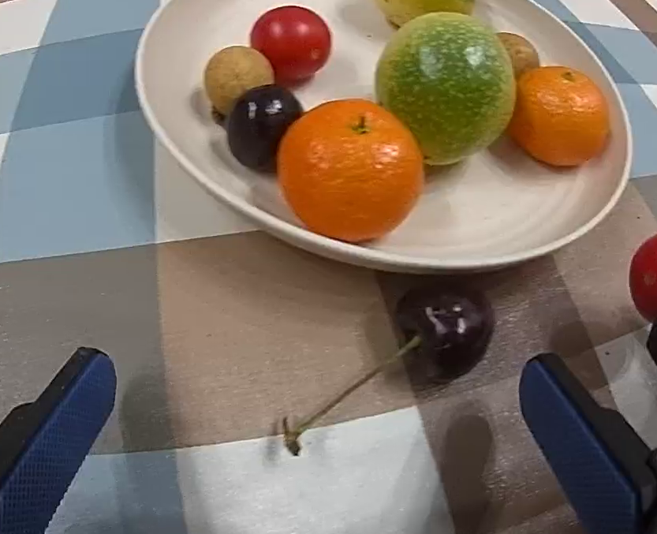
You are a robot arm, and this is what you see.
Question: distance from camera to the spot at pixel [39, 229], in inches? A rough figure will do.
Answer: 6 inches.

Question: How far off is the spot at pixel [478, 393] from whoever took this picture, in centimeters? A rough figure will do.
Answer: 13 centimeters.

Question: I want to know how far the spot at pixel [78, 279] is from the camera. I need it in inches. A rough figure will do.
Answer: 6 inches.

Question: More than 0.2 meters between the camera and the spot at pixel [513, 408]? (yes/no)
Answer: No.

